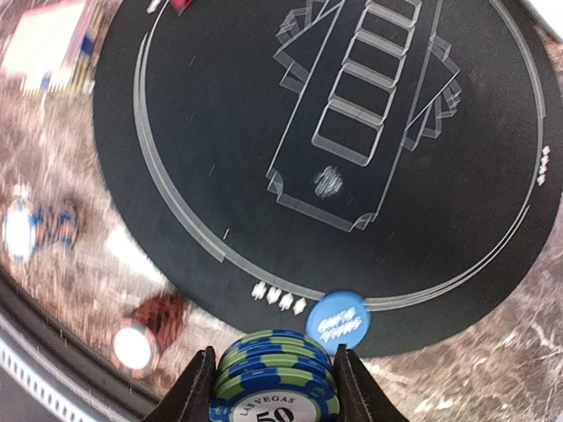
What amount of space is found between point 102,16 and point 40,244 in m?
0.217

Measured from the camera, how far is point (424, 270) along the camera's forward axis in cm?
21.7

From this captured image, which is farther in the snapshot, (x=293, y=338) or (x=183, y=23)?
(x=183, y=23)

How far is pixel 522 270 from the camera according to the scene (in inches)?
8.51

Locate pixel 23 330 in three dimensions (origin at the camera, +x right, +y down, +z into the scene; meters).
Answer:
(-0.260, 0.123, 0.221)

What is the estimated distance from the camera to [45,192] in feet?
0.725

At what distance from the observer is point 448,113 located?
0.216 metres

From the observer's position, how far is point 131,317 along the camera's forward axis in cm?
17.1

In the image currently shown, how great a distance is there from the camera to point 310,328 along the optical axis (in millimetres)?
213

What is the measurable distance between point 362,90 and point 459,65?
10.6 cm

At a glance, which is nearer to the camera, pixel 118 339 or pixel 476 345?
pixel 118 339

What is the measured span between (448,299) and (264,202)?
6.79 inches

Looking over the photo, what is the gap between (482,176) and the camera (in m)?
0.216

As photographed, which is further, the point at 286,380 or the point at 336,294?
the point at 336,294

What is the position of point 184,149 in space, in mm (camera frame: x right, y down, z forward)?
(-67, -47, 218)

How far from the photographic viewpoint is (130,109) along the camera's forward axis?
218mm

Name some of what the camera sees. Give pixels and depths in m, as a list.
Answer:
- small blue round marker button (339,318): 0.213 m
- brown marble desk (493,387): 0.219 m

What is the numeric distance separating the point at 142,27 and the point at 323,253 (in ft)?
0.816
